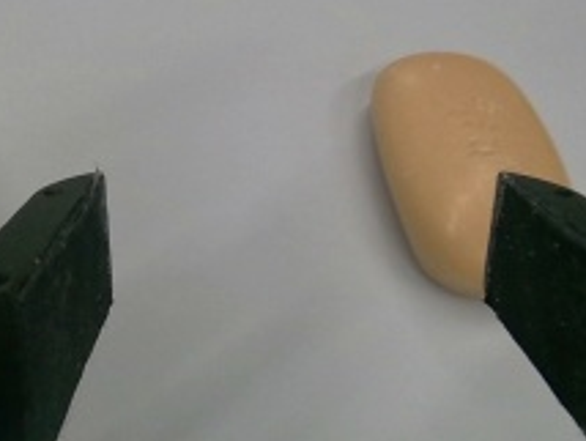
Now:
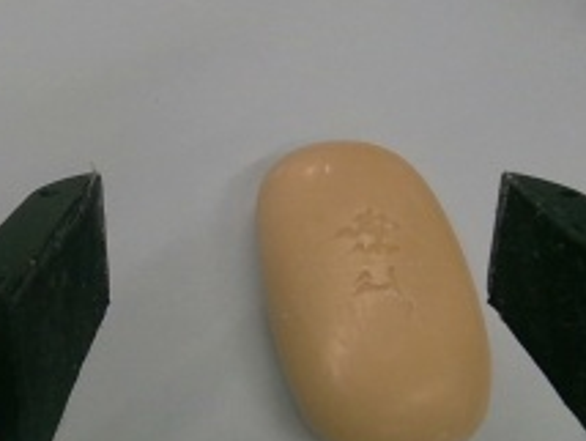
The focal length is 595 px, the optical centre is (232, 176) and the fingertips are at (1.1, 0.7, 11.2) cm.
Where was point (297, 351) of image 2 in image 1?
[417, 208]
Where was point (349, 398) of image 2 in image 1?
[463, 244]
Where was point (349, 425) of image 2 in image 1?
[463, 267]
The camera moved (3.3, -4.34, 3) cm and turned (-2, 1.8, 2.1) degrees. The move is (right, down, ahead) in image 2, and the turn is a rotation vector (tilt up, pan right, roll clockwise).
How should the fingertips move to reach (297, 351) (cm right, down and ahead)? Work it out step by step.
In image 1: (417, 208)
Lens distortion: small
Without the rotation = (417, 208) rotated by (2, -1.8, -2.1) degrees = (397, 181)
Parallax in y = 181 - 351 = -170 px
Pixels from centre = 181 - 176 = 5 px
Depth = (focal length × move down - pixels from centre × move ahead) / parallax = (595 × (-4.34) - 5 × 3) / (-170) = (-2582.3 - 15) / (-170) = -2597.3 / (-170) = 15.3 cm
Right of the camera = (x - centre x) × depth / focal length = (297 - 232) × 15.3 / 595 = 1.7 cm
Down from the camera = (y - centre y) × depth / focal length = (351 - 176) × 15.3 / 595 = 4.5 cm
Offset = (right, down, depth) - fingertips = (1.7, 4.5, 15.3) - (1.1, 0.7, 11.2) = (0.6, 3.8, 4.1) cm
Would closing now pinch that exact spot? no
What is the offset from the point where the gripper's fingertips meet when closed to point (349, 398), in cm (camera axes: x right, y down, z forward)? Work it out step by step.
In image 1: (463, 244)
Lens distortion: small
Without the rotation = (463, 244) rotated by (2, -1.8, -2.1) degrees = (443, 214)
Parallax in y = 214 - 398 = -184 px
Pixels from centre = 214 - 176 = 38 px
Depth = (focal length × move down - pixels from centre × move ahead) / parallax = (595 × (-4.34) - 38 × 3) / (-184) = (-2582.3 - 114) / (-184) = -2696.3 / (-184) = 14.7 cm
Right of the camera = (x - centre x) × depth / focal length = (349 - 232) × 14.7 / 595 = 2.9 cm
Down from the camera = (y - centre y) × depth / focal length = (398 - 176) × 14.7 / 595 = 5.5 cm
Offset = (right, down, depth) - fingertips = (2.9, 5.5, 14.7) - (1.1, 0.7, 11.2) = (1.8, 4.8, 3.5) cm
Would closing now pinch that exact spot? no
